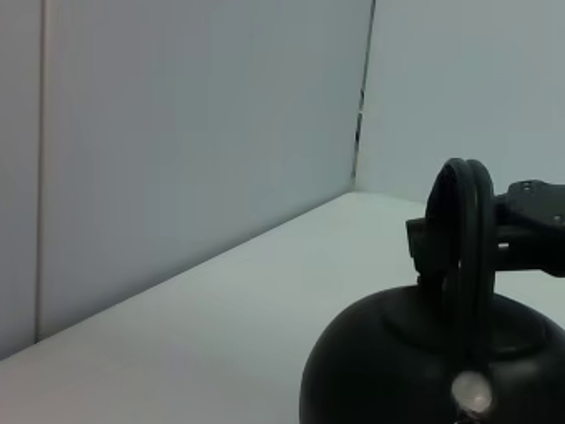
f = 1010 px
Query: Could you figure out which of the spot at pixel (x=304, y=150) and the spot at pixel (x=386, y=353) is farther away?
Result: the spot at pixel (x=304, y=150)
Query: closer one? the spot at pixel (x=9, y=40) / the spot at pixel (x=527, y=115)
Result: the spot at pixel (x=9, y=40)
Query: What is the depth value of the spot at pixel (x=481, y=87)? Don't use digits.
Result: eight hundred fifty-one millimetres
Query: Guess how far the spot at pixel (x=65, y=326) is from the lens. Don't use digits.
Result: six hundred seven millimetres
